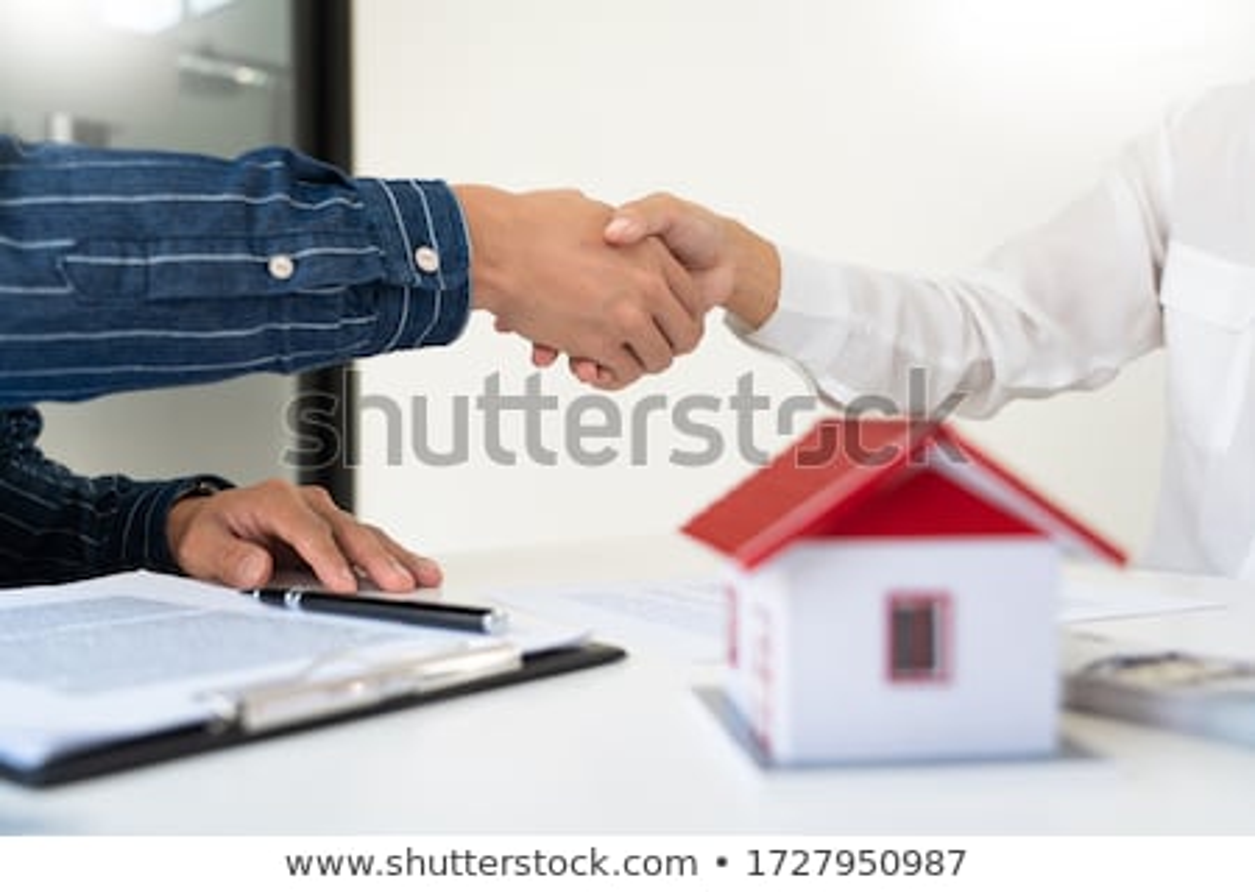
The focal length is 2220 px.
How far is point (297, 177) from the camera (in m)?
0.952
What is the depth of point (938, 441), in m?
0.658
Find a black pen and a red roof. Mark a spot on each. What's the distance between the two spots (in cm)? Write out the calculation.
Black pen: pixel (386, 609), depth: about 84.6 cm
Red roof: pixel (885, 491), depth: about 65.7 cm
Offset in the image plane: about 17.5 cm
Depth offset = 84.6 - 65.7 = 18.9 cm
Total distance = sqrt(offset in the image plane^2 + depth offset^2) = sqrt(17.5^2 + 18.9^2) = 25.8 cm
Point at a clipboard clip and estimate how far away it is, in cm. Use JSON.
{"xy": [363, 687], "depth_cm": 73.5}
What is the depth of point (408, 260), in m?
0.977
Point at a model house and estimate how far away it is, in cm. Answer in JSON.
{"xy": [891, 597], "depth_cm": 66.2}
